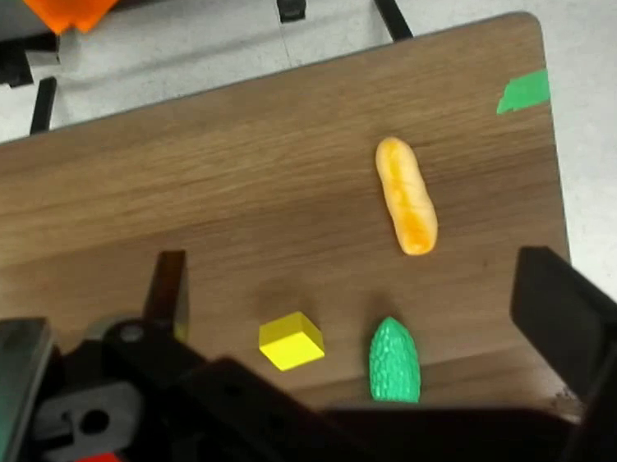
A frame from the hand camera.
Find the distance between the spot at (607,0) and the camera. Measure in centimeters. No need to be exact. It's about 121 cm away.
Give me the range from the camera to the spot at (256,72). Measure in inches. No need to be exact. About 45 in from the camera.
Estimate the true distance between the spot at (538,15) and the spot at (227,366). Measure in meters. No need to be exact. approx 1.28 m
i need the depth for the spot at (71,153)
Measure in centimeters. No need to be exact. Estimated at 49 cm.
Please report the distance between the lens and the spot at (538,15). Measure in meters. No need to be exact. Maybe 1.21 m.
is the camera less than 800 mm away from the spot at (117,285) Yep.
